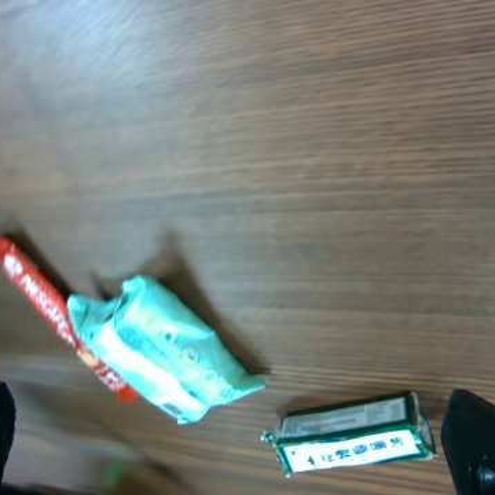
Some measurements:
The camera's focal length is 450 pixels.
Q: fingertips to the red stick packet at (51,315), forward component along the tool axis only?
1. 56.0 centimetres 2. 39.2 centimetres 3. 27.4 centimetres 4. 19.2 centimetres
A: 4
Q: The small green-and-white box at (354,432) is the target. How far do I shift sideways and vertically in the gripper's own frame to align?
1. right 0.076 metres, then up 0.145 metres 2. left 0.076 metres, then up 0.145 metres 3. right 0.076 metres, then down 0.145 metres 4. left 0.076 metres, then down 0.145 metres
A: 3
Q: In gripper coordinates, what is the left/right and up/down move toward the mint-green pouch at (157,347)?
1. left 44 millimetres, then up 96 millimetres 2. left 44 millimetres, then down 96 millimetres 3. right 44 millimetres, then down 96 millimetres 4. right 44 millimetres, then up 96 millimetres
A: 2
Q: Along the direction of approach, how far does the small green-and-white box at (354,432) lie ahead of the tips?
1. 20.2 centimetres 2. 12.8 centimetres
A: 2
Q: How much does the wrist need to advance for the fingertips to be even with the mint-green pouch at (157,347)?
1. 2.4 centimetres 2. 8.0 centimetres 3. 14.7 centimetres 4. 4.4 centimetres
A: 3
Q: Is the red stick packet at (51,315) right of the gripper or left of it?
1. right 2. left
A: 2
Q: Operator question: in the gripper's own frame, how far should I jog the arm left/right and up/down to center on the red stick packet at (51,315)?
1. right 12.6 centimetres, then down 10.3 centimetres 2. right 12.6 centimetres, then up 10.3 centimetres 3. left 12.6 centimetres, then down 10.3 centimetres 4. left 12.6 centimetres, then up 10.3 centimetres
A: 3
